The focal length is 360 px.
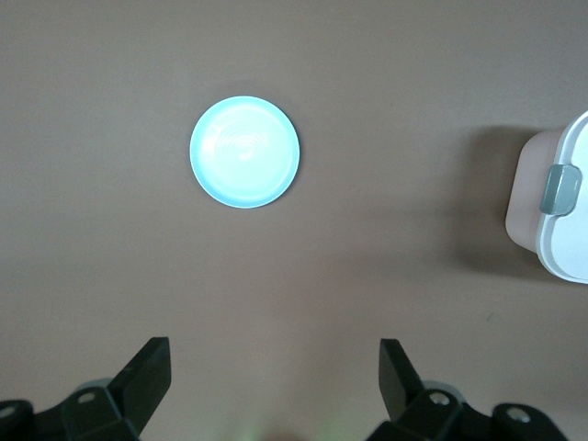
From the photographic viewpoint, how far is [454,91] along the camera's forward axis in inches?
23.15

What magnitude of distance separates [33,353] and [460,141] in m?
0.89

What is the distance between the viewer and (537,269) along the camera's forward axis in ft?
2.08

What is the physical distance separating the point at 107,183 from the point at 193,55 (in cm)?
27.0

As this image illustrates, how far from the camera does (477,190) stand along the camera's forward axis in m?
0.61

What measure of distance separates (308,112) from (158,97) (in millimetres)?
257

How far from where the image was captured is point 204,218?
63.7cm

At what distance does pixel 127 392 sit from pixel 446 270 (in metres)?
0.61

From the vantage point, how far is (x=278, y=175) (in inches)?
24.08

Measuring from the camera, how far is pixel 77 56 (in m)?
0.60

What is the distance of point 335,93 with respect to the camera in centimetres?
59.5

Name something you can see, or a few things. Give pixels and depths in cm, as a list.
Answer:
- blue plate (244, 152): 60.8 cm

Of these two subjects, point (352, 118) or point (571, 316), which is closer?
point (352, 118)

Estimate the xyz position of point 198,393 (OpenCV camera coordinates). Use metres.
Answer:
(-0.192, 0.332, 0.695)

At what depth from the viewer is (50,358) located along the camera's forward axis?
0.69m

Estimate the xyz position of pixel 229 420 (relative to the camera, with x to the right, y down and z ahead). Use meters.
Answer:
(-0.134, 0.389, 0.702)

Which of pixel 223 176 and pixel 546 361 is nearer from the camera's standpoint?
pixel 223 176
